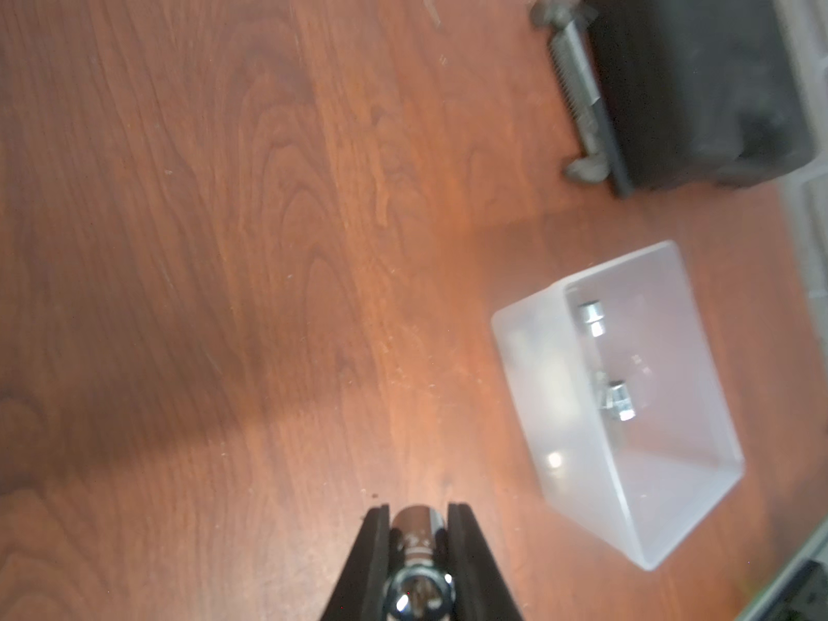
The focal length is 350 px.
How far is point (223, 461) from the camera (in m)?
0.168
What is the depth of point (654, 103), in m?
0.282
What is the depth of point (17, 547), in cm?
13.6
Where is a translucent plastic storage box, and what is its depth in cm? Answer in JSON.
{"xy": [539, 387], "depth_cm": 20.9}
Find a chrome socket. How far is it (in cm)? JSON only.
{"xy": [417, 538], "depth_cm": 7.7}
